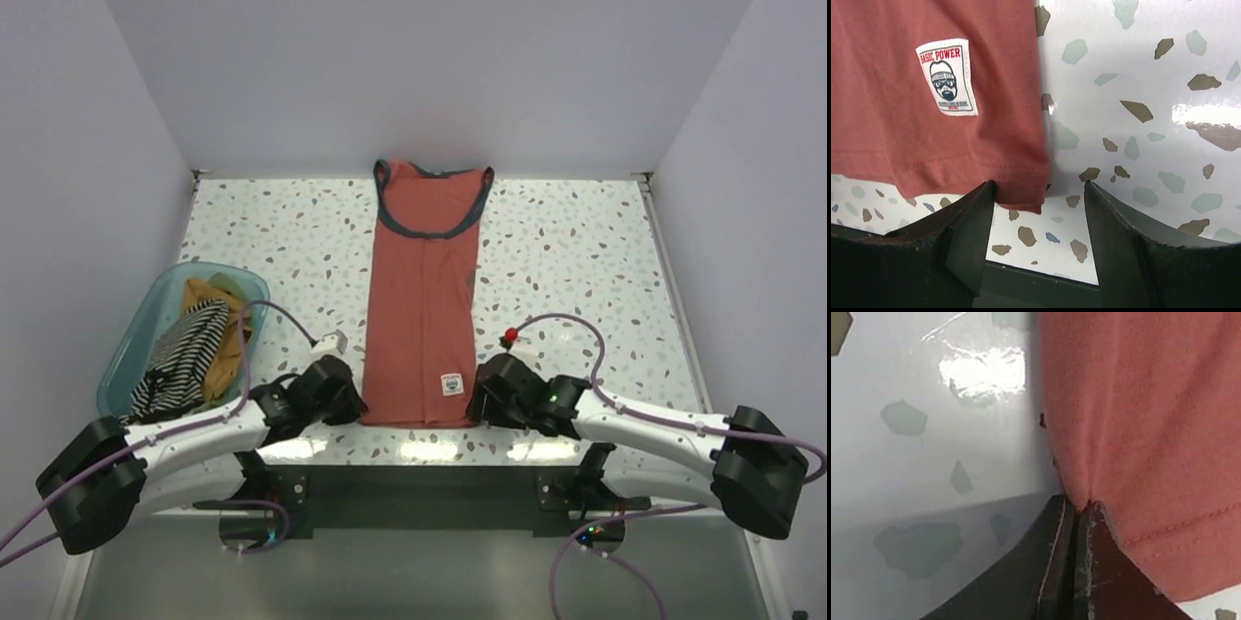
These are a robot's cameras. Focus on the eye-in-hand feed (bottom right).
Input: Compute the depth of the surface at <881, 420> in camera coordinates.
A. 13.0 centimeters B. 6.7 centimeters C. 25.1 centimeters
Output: A.
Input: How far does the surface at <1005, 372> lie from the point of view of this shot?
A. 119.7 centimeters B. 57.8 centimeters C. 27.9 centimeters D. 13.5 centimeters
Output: D.
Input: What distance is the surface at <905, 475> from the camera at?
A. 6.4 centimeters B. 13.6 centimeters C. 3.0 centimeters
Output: B.
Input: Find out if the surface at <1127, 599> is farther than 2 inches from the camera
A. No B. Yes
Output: B.
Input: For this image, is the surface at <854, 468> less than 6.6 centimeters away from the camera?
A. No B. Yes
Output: A.
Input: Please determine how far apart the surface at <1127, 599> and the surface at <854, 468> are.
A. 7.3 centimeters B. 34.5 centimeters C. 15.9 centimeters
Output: A.
